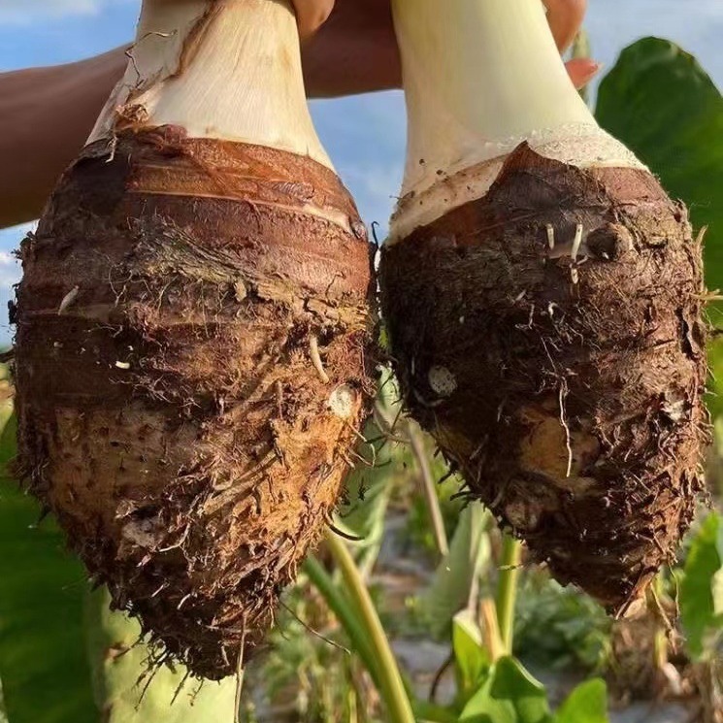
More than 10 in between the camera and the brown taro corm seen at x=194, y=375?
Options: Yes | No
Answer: Yes
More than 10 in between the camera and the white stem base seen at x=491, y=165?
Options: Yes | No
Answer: Yes
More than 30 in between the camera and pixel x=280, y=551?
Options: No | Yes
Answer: No
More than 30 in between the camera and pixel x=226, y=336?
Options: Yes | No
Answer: No
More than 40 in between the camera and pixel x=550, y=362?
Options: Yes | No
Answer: No
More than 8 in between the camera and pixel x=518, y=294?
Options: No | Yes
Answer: Yes
